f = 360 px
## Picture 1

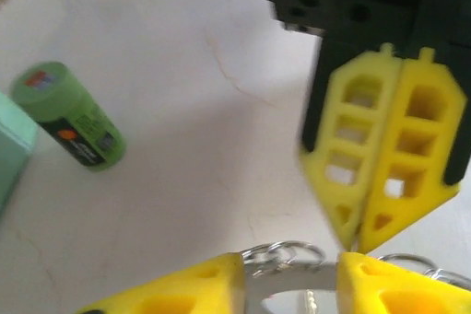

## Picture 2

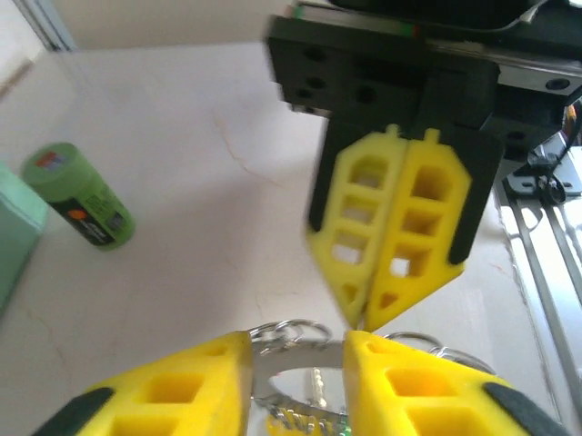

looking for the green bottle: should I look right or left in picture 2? left
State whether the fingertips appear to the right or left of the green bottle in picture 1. right
